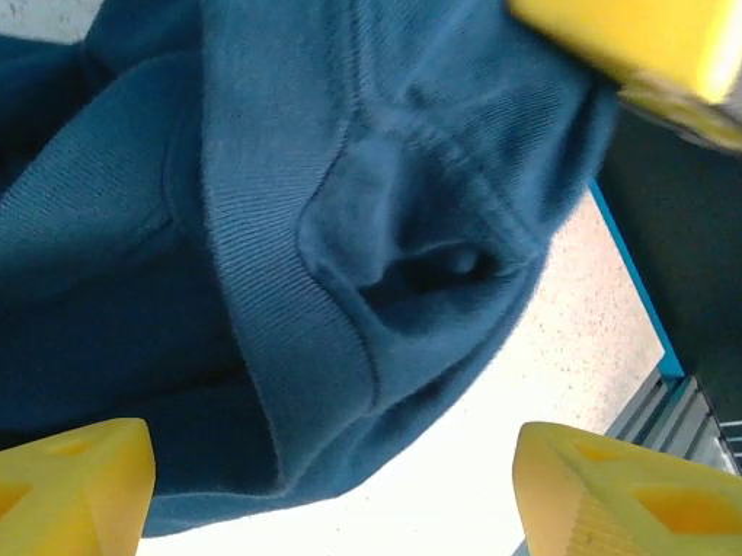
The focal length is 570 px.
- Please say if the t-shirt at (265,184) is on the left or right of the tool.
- Easy: left.
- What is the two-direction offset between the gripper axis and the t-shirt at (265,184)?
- Move 11 mm left and 39 mm up.
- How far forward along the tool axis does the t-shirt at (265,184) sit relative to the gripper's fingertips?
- Estimated 19 mm.
